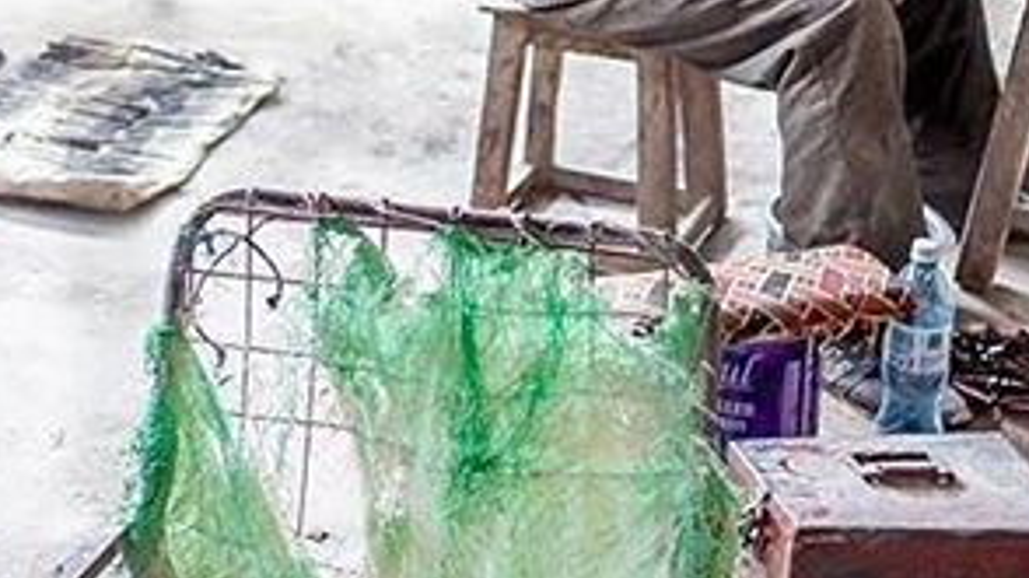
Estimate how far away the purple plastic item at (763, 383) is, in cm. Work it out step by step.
Edges: (768, 336), (768, 441)
Real size ≈ 16.7 cm
Size in pixels = 441 - 336 = 105 px
Focal length ≈ 2640 px
Distance from the camera = focal length × real size / size in pixels = 2640 × 16.7 / 105 = 419.9 cm
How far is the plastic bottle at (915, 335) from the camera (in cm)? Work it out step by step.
Edges: (925, 235), (908, 435)
Real size ≈ 32.9 cm
Size in pixels = √((925 - 908)² + (435 - 235)²) = 201 px
Distance from the camera = focal length × real size / size in pixels = 2640 × 32.9 / 201 = 432.1 cm
